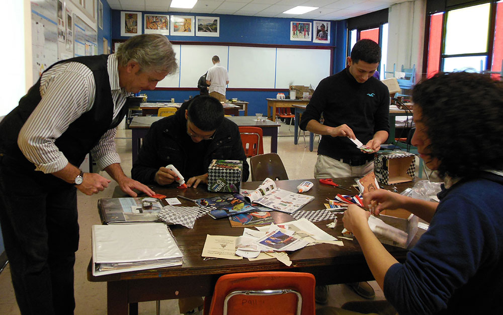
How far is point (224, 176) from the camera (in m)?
2.043
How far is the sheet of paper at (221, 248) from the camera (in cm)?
138.4
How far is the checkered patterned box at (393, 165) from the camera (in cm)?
233.6
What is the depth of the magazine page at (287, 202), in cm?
195.8
